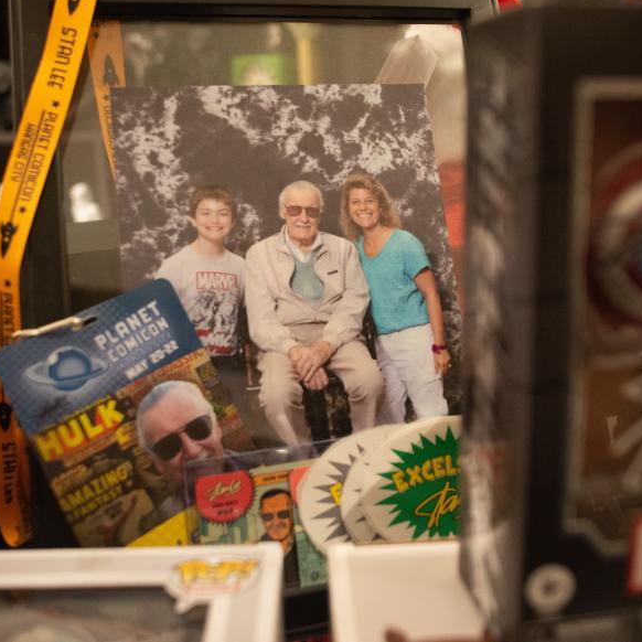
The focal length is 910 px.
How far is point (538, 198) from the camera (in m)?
0.368
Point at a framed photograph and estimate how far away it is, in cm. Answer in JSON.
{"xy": [248, 146], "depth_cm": 59.9}
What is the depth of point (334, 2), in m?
0.612
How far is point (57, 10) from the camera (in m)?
0.566
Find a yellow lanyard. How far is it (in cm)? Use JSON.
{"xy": [20, 227], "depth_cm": 56.2}
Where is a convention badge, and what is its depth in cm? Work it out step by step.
Position in the image: (99, 403)
Opposite edges: (77, 539), (121, 295)
Size in pixels = sqrt((121 - 77)^2 + (539 - 295)^2) = 248 px
Physical size: about 14.4 cm
Depth = focal length * physical size / size in pixels = 910 * 14.4 / 248 = 52.8 cm
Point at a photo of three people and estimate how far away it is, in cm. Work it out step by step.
Position in the image: (296, 247)
Opposite edges: (177, 88), (425, 416)
Size in pixels = sqrt((425 - 177)^2 + (416 - 88)^2) = 411 px
Physical size: about 26.8 cm
Depth = focal length * physical size / size in pixels = 910 * 26.8 / 411 = 59.3 cm
